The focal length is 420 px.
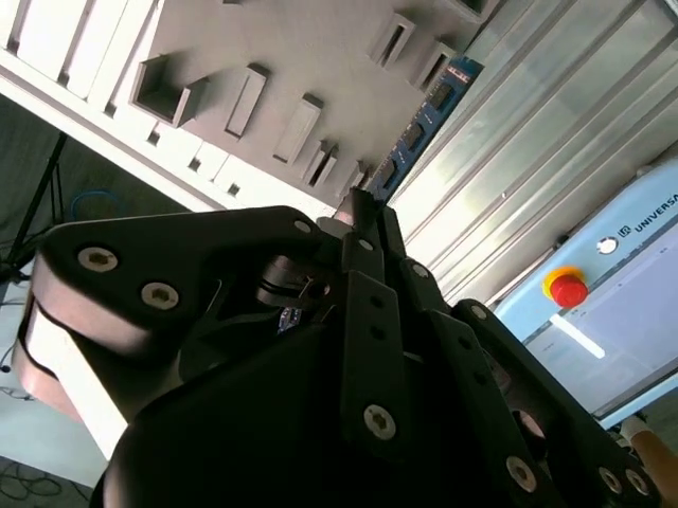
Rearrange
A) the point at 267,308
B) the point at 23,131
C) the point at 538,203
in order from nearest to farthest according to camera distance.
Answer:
the point at 267,308 → the point at 538,203 → the point at 23,131

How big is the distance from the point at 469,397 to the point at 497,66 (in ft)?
1.017

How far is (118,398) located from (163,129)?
1.105 feet

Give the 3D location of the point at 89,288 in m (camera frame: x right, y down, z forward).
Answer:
(-0.041, 0.006, 0.068)

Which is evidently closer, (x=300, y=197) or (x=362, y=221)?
(x=362, y=221)

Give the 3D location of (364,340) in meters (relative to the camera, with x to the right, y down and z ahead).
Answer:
(0.005, 0.018, 0.083)

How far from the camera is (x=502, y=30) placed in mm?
308

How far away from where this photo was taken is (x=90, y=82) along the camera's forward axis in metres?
0.336

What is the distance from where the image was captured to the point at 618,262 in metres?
0.375

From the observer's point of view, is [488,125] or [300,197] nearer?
[488,125]

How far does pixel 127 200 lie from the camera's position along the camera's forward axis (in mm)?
1244

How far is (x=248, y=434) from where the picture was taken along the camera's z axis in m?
0.062

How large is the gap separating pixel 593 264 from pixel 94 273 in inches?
15.88

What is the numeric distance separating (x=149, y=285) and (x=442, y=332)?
64mm

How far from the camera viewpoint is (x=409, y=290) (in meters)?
0.120

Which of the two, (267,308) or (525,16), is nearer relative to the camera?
(267,308)

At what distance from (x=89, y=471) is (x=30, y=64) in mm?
2044

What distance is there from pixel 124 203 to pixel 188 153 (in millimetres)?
1024

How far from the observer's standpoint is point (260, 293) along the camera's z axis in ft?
0.364

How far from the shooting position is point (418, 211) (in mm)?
385

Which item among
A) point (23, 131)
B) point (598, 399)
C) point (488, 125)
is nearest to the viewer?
point (488, 125)

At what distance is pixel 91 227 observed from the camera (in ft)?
0.261

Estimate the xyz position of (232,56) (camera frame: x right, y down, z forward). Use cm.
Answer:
(-8.0, -14.7, 31.6)
